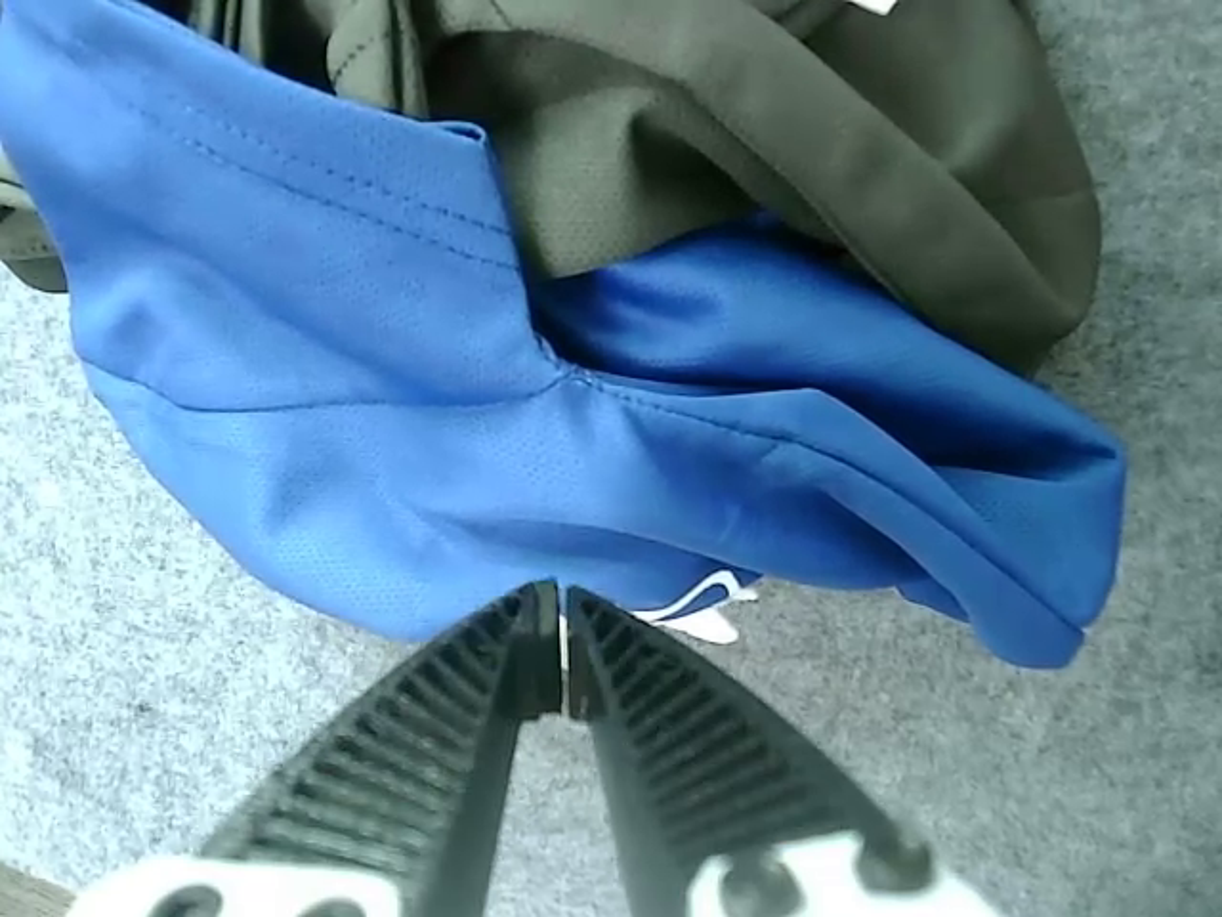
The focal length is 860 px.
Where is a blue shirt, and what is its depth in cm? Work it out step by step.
Pixel: (382, 383)
Opposite edges: (60, 249), (1099, 609)
Apparent size = √((1099 - 60)² + (609 - 249)²) = 1100 px
Actual size ≈ 22.7 cm
Distance from the camera = focal length × actual size / apparent size = 860 × 22.7 / 1100 = 17.7 cm
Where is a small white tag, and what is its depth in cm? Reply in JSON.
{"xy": [695, 610], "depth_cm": 18.6}
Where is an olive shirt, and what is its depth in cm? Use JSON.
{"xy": [800, 136], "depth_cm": 14.6}
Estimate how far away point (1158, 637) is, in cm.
23.1
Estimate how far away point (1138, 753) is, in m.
0.23
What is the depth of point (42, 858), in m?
0.31
